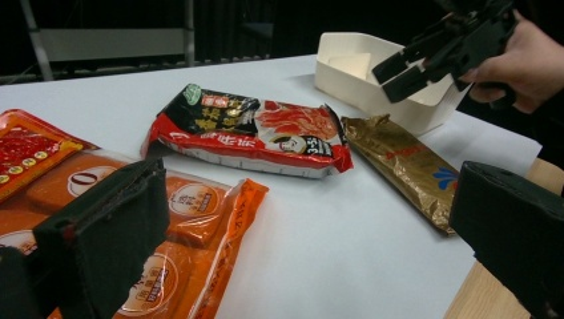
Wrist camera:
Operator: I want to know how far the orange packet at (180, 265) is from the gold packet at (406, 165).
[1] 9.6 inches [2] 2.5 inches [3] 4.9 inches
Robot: [1]
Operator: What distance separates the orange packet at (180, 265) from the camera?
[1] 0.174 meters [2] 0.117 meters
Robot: [1]
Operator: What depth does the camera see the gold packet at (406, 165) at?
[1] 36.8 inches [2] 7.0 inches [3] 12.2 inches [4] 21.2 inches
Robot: [3]
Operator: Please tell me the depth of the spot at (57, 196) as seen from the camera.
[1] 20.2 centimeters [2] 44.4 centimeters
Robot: [1]
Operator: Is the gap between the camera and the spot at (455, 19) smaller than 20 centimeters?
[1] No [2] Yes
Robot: [1]
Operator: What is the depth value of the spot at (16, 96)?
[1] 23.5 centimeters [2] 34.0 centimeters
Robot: [2]
